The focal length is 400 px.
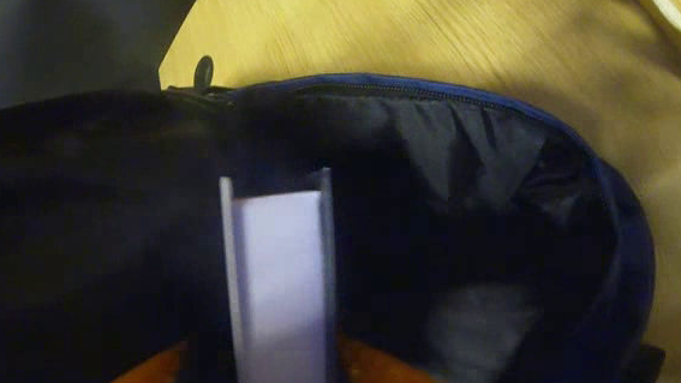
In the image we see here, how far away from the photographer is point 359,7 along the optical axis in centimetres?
27.3

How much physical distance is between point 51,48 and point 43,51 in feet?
0.036

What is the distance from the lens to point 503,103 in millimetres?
176

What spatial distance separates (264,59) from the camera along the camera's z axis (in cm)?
36.4

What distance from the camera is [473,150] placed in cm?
19.1

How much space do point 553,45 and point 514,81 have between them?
3.5 centimetres

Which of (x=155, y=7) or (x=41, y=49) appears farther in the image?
(x=155, y=7)

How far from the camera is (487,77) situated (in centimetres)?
21.3

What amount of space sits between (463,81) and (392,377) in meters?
0.191

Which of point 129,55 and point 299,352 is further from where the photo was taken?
point 129,55

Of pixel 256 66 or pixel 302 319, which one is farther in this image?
pixel 256 66

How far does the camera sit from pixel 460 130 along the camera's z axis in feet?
0.617

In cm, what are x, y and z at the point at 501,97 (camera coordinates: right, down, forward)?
(8.2, -5.0, 17.6)

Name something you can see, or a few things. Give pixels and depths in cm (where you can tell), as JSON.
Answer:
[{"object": "open schoolbag", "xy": [549, 217]}, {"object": "book", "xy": [282, 312], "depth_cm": 11.4}]

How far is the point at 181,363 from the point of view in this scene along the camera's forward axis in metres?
0.111

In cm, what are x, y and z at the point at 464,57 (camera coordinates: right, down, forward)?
(8.2, -9.2, 22.2)

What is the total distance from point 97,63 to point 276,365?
0.544m

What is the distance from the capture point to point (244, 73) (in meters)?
0.391
